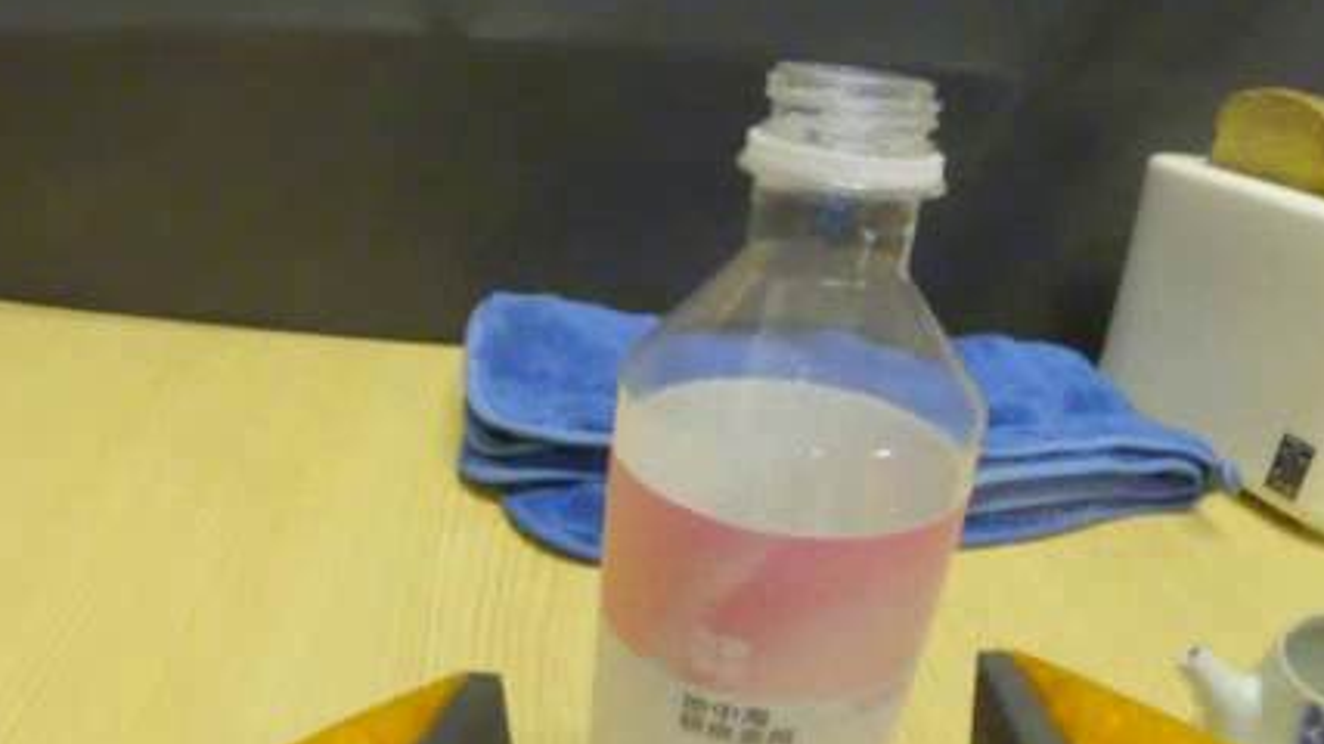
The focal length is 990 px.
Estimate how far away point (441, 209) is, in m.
0.502
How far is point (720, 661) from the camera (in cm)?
14.2
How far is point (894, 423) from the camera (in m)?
0.138
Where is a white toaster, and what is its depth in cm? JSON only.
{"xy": [1316, 333], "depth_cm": 40.0}
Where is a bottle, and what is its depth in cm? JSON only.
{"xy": [792, 441], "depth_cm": 13.6}
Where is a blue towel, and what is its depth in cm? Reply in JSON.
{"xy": [1080, 463], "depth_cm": 41.7}
